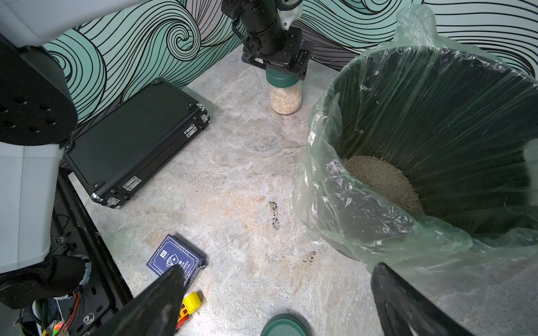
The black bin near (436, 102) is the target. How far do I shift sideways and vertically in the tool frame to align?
0.204 m to the right, then 0.048 m up
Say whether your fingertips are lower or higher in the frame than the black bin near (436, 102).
lower
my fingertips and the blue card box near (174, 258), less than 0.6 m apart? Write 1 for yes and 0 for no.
1
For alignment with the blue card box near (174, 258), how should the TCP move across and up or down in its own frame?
0.186 m to the left, then 0.212 m down
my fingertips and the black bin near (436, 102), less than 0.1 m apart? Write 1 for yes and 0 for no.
0
